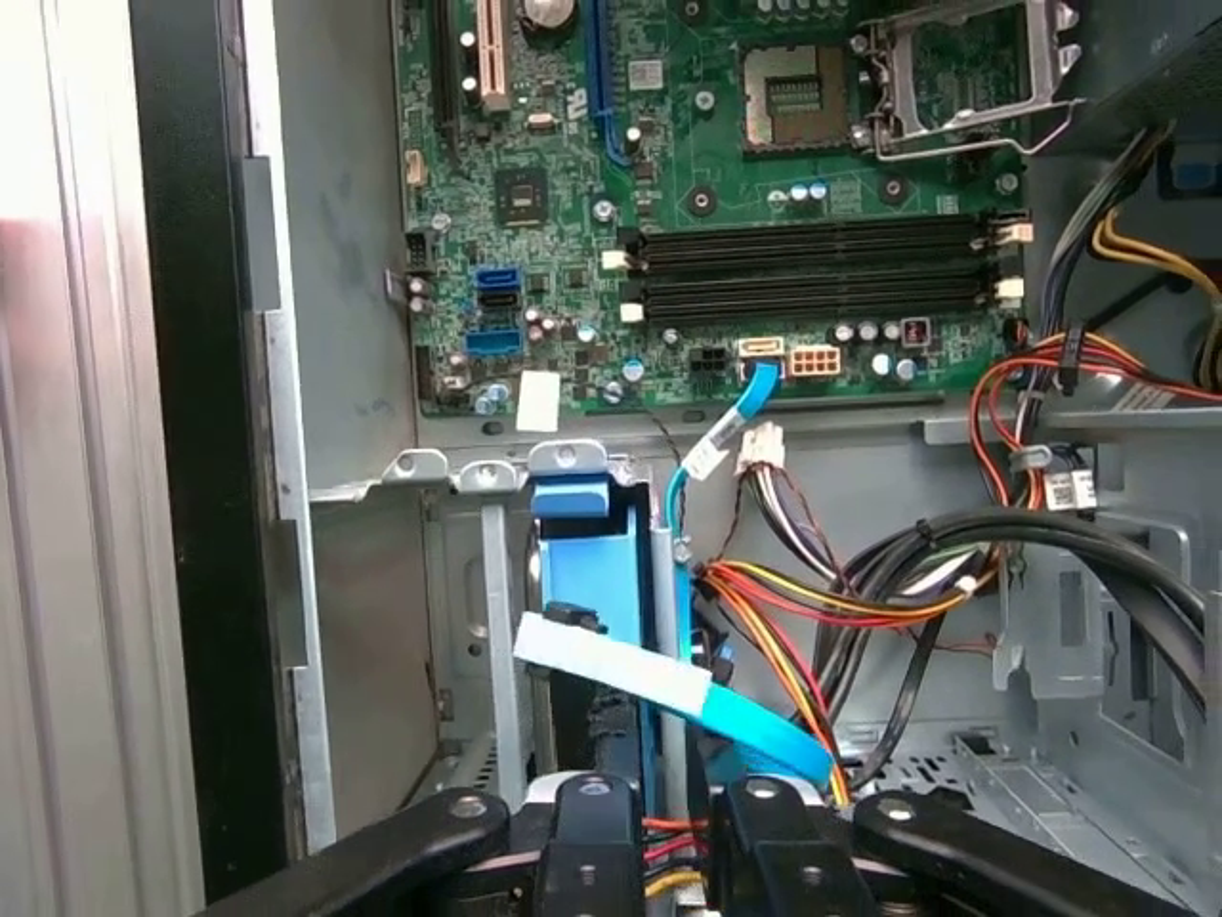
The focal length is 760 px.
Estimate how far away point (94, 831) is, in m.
0.36
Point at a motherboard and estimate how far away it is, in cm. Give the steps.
Pixel: (655, 205)
Edges: (405, 208), (1020, 208)
Size in pixels = 1020 − 405 = 615 px
Real size ≈ 25.0 cm
Depth = focal length × real size ÷ size in pixels = 760 × 25.0 ÷ 615 = 30.9 cm
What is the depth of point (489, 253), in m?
0.31
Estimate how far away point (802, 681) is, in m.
0.26
